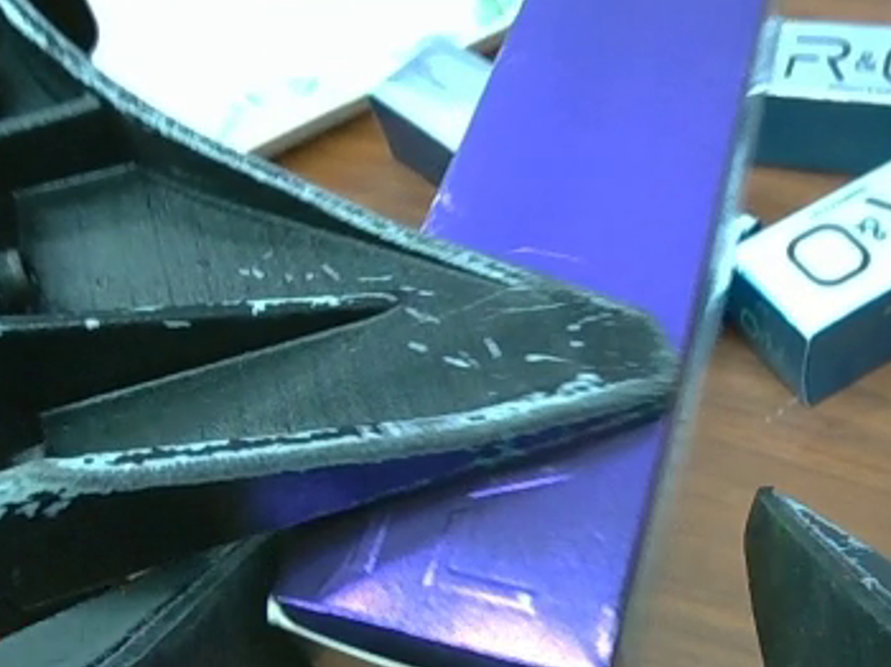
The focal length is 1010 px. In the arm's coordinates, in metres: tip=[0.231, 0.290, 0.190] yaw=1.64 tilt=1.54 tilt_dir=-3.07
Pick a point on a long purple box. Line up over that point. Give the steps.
Long purple box: pixel (464, 612)
Where the gripper would land: (522, 517)
Gap right in the image ≈ -0.001 m
Gap up in the image ≈ -0.028 m
Image right, in the arm's axes = (cos(yaw), sin(yaw)) = (cos(1.64), sin(1.64)) = (-0.069, 0.998)
Image up, in the arm's axes = (-sin(yaw), cos(yaw)) = (-0.998, -0.069)
Move = gap right × image right + gap up × image up = -0.001 × (-0.069, 0.998) + (-0.028) × (-0.998, -0.069) = (0.028, 0.001) m
Goal = tip + move = (0.231, 0.290) + (0.028, 0.001) = (0.259, 0.291) m
Length of the move = √(0.028² + 0.001²) = 0.028 m
Lined up to begin with (within 0.02 m)? 0.028 ≥ 0.02, so no
